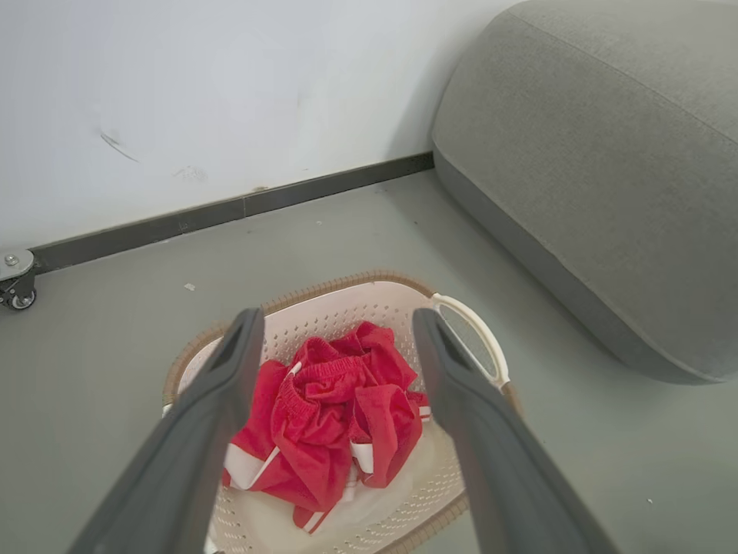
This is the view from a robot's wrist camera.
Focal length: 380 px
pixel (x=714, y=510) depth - 480 mm
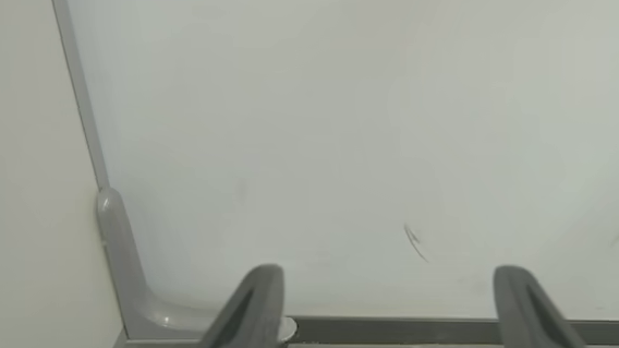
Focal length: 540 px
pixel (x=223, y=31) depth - 528 mm
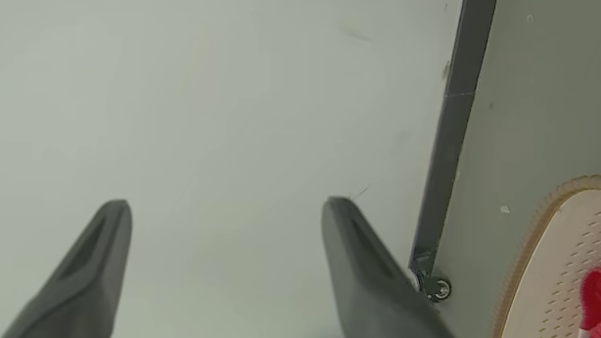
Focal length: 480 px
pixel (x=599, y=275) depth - 476 mm
